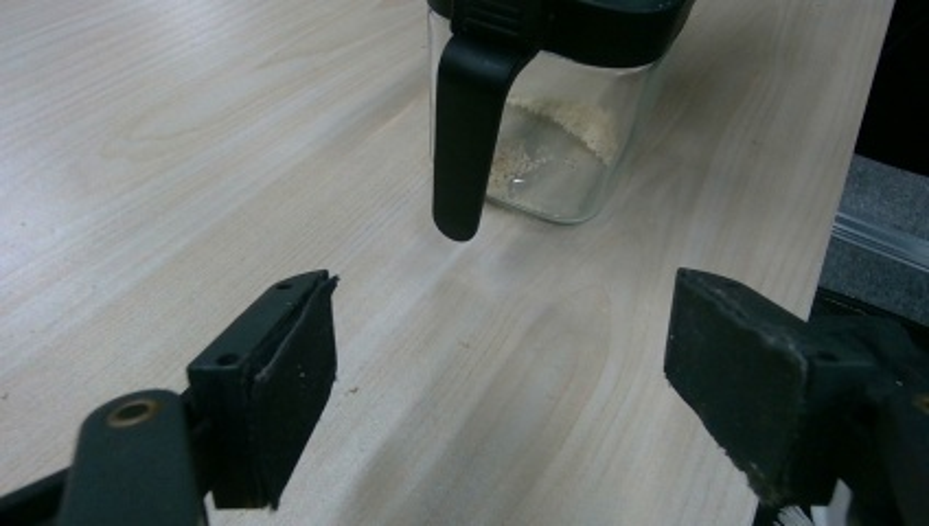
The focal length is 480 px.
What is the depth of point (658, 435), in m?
0.134
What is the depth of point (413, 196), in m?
0.187
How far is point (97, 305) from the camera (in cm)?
15.2
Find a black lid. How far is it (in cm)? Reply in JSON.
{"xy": [608, 33], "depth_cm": 11.5}
